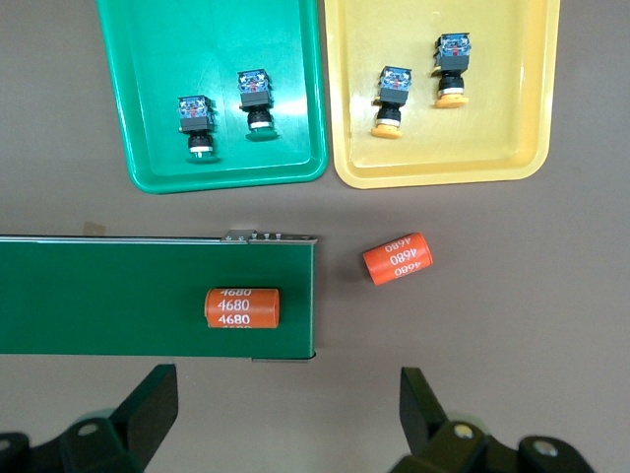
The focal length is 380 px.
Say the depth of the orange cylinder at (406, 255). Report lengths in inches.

19.1

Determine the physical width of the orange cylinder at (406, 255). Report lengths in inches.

1.8

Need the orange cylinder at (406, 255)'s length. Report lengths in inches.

3.2

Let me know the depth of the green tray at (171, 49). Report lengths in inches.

18.4

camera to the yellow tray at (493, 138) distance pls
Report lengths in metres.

0.487

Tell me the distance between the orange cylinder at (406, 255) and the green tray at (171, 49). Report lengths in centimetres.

38.9

